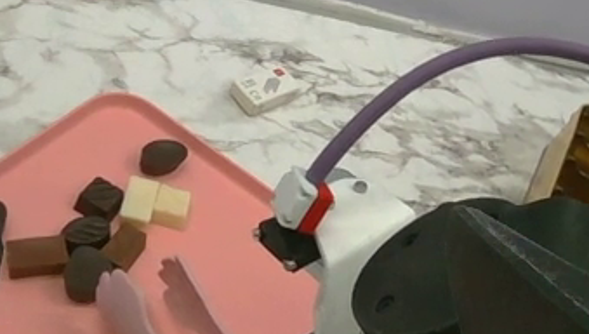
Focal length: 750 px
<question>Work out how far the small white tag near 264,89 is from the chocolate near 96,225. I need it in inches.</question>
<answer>8.2 in</answer>
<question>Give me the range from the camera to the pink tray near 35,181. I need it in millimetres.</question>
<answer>514 mm</answer>
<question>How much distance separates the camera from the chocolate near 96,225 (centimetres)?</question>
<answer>49.1 cm</answer>
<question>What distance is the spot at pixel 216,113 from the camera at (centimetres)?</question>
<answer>61.9 cm</answer>
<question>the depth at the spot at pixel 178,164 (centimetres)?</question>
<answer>55.5 cm</answer>
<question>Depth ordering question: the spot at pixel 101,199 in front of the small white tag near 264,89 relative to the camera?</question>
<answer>yes</answer>
